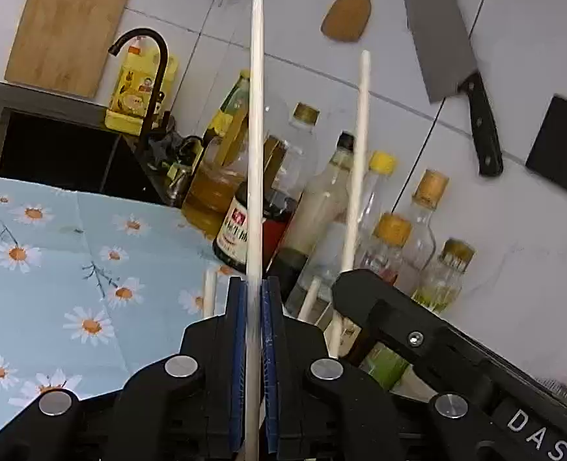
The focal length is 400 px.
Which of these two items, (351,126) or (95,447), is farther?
(351,126)

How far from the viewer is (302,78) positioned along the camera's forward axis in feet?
2.198

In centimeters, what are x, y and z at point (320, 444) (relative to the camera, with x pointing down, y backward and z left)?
(4.2, -7.1, -0.8)

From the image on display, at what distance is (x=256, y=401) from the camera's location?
0.131m

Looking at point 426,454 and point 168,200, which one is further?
point 168,200

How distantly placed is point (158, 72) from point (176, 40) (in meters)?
0.194

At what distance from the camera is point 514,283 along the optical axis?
381mm

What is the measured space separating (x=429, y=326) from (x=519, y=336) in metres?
0.322

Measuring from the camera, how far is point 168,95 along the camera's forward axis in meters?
1.045

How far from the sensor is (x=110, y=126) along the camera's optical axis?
953 millimetres

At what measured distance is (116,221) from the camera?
0.564 metres

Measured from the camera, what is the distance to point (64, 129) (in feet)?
2.811

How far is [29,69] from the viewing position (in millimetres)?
795

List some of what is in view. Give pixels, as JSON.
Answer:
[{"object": "chopstick", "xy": [255, 144]}]

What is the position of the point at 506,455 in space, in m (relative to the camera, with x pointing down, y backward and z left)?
(0.041, -0.056, -0.040)

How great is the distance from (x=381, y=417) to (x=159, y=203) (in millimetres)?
699

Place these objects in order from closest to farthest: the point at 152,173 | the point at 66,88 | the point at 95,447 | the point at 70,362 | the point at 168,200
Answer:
the point at 95,447 → the point at 70,362 → the point at 168,200 → the point at 152,173 → the point at 66,88

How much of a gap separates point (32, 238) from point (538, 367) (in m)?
0.600
